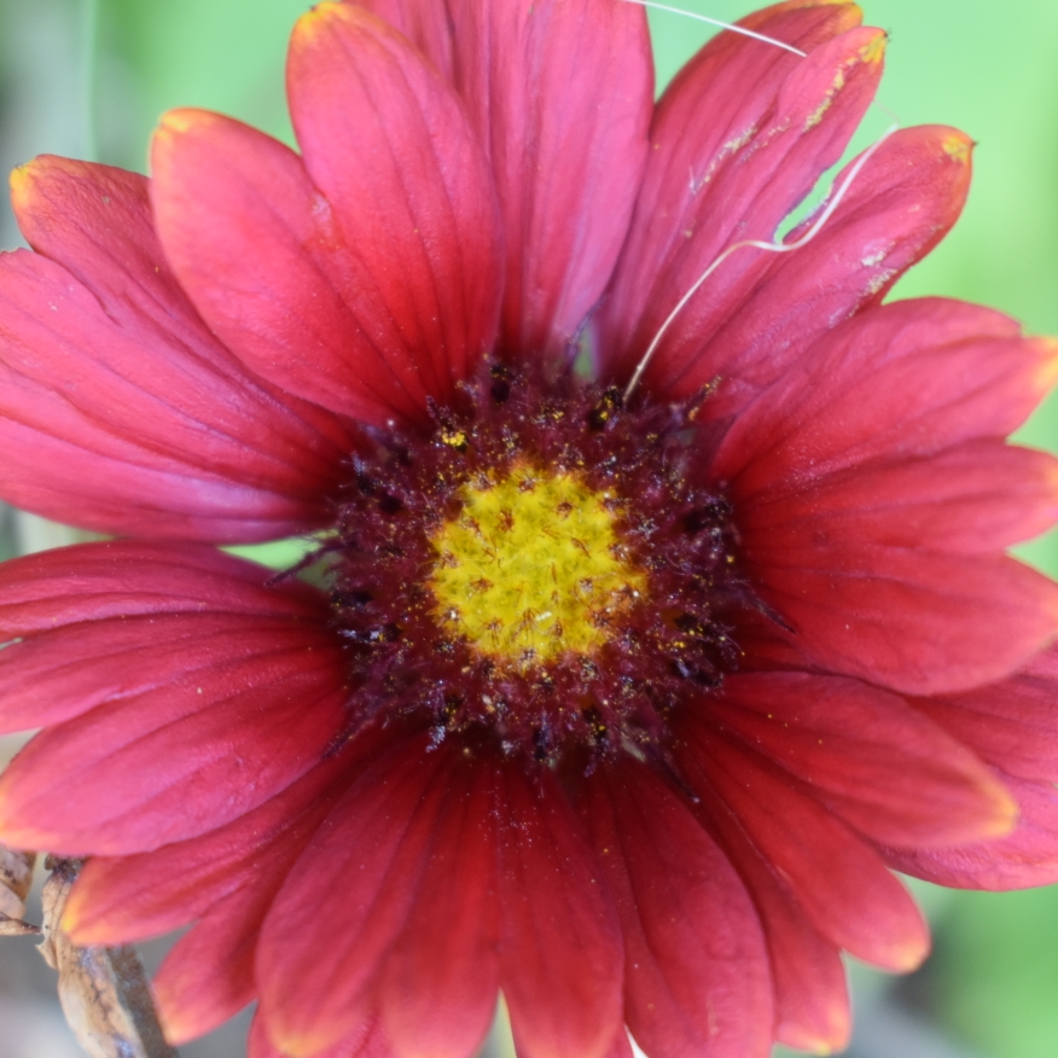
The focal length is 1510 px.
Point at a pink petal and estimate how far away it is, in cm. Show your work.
Pixel: (274, 267)
Endpoints: (166, 117), (385, 422)
Size in the image = √((385 - 166)² + (422 - 117)²) = 375 px
Physical size ≈ 2.2 cm
Distance = focal length · physical size / size in the image = 1510 · 2.2 / 375 = 8.9 cm
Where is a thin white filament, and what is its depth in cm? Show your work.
Pixel: (759, 246)
Endpoints: (625, 388), (896, 127)
Size in the image = √((896 - 625)² + (388 - 127)²) = 376 px
Physical size ≈ 2.3 cm
Distance = focal length · physical size / size in the image = 1510 · 2.3 / 376 = 9.2 cm
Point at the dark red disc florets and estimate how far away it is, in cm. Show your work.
Pixel: (645, 539)
Endpoints: (333, 582), (736, 561)
Size in the image = √((736 - 333)² + (582 - 561)²) = 404 px
Physical size ≈ 2.8 cm
Distance = focal length · physical size / size in the image = 1510 · 2.8 / 404 = 10.5 cm
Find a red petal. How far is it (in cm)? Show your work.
Pixel: (867, 757)
Endpoints: (725, 685), (1010, 830)
Size in the image = √((1010 - 725)² + (830 - 685)²) = 320 px
Physical size ≈ 1.9 cm
Distance = focal length · physical size / size in the image = 1510 · 1.9 / 320 = 9.0 cm
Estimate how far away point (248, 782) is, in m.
0.090
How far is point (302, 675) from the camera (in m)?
0.098
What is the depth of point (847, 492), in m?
0.092
